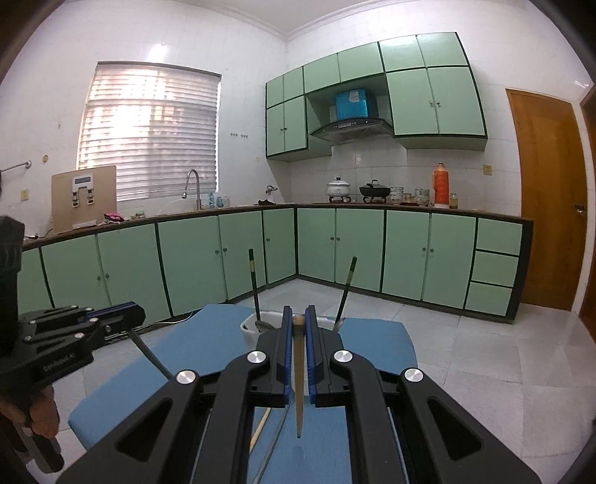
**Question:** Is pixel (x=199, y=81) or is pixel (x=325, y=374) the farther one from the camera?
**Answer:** Pixel (x=199, y=81).

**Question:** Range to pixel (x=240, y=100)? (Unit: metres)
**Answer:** 2.2 metres.

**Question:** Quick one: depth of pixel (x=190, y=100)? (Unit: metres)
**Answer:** 1.7 metres.

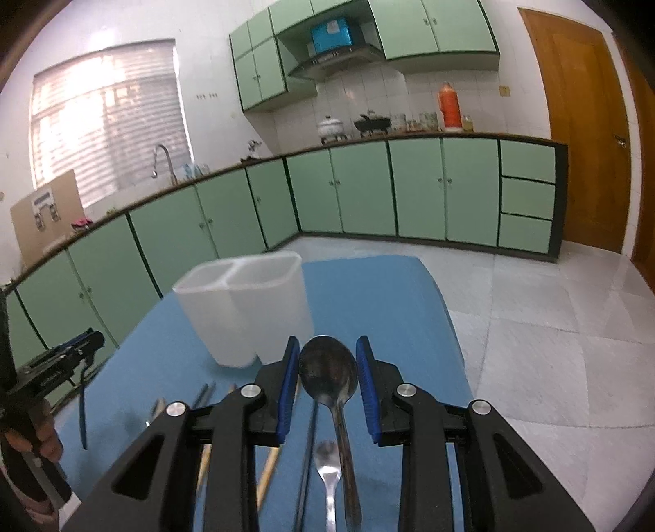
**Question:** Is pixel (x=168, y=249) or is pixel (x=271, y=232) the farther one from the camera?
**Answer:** Pixel (x=271, y=232).

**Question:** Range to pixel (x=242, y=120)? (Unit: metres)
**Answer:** 2.1 metres.

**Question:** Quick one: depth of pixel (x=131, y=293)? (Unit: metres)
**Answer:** 1.2 metres.

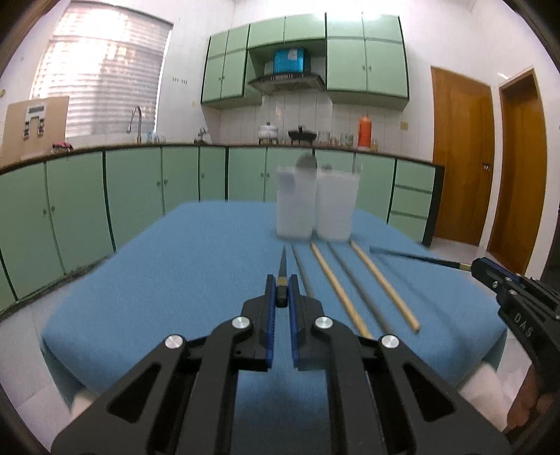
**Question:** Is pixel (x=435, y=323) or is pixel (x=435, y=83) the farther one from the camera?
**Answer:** Pixel (x=435, y=83).

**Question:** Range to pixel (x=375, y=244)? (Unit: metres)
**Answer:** 0.4 metres.

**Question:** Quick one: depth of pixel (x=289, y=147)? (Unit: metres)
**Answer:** 1.9 metres.

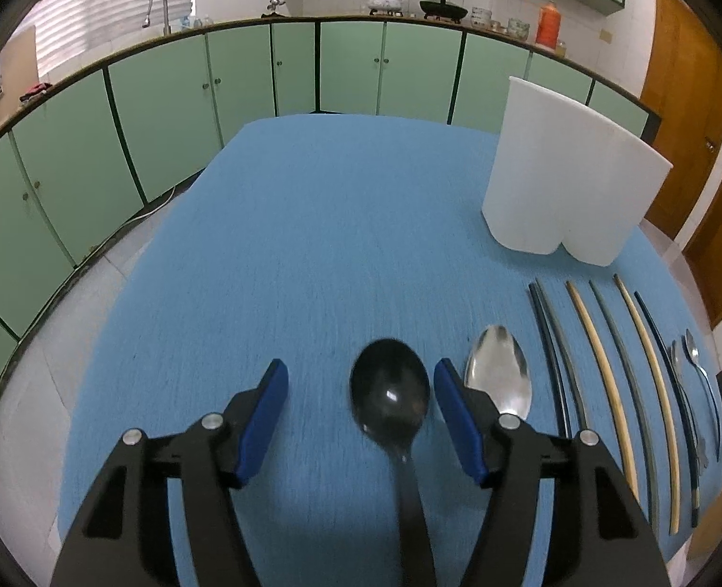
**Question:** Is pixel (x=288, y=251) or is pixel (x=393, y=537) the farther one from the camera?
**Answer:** Pixel (x=288, y=251).

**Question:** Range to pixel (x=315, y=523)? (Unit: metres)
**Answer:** 0.1 metres.

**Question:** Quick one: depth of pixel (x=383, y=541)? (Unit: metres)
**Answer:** 0.1 metres.

